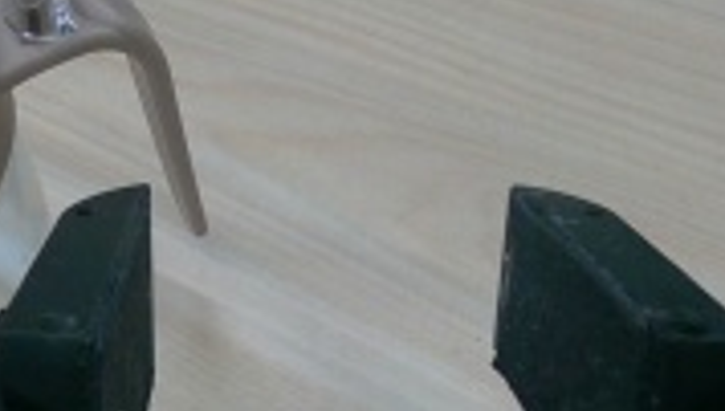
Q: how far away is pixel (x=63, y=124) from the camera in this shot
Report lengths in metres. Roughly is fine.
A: 0.24 metres.
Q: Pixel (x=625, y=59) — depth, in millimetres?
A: 273 millimetres.
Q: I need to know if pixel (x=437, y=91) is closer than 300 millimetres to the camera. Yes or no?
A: Yes.
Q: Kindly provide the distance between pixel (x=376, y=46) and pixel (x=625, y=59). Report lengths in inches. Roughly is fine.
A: 3 inches.
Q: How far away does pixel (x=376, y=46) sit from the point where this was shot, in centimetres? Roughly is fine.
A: 27 centimetres.
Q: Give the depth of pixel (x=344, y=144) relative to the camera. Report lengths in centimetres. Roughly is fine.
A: 24 centimetres.
